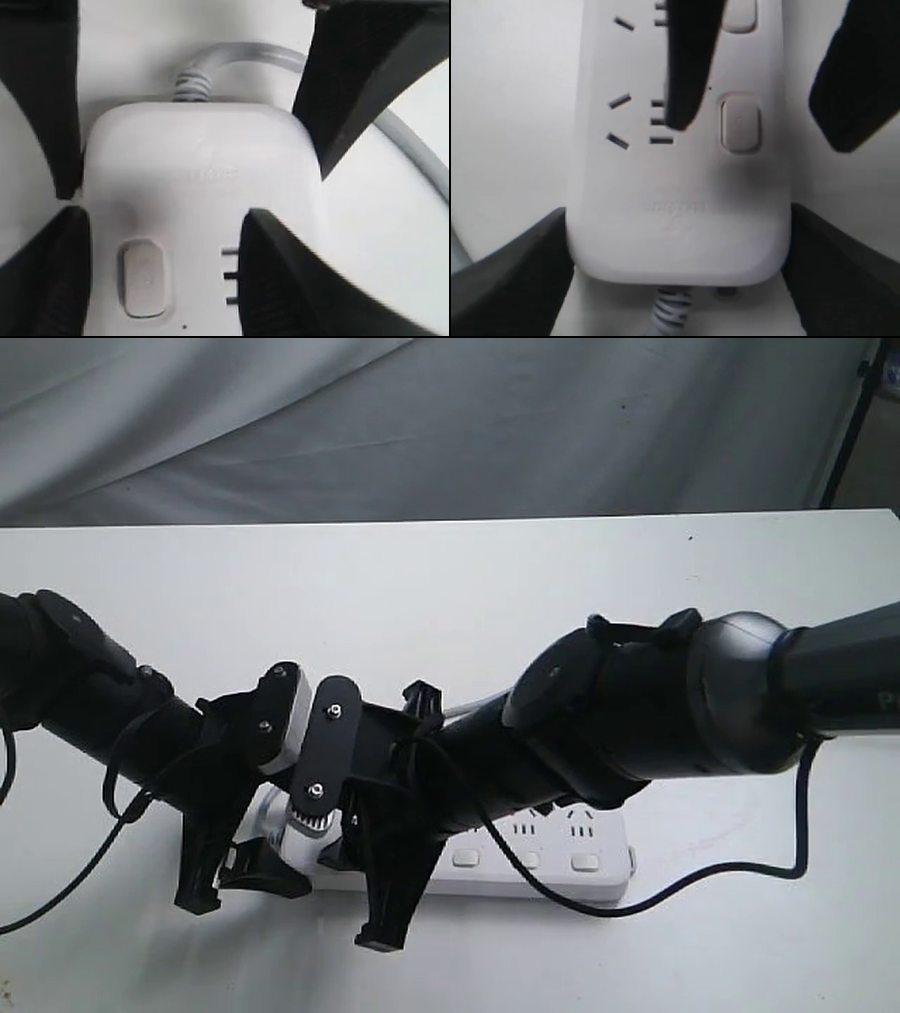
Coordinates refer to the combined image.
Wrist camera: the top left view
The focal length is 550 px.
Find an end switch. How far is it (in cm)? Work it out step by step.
Pixel: (144, 279)
Edge pixels: (141, 239), (145, 317)
Apparent size = √((145 − 141)² + (317 − 239)²) = 78 px
Real size ≈ 1.9 cm
Depth = focal length × real size ÷ apparent size = 550 × 1.9 ÷ 78 = 13.4 cm
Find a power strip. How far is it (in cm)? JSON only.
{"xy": [195, 156], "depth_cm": 15.7}
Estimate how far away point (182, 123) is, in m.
0.16
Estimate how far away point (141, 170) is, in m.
0.15
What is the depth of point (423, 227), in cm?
19.5
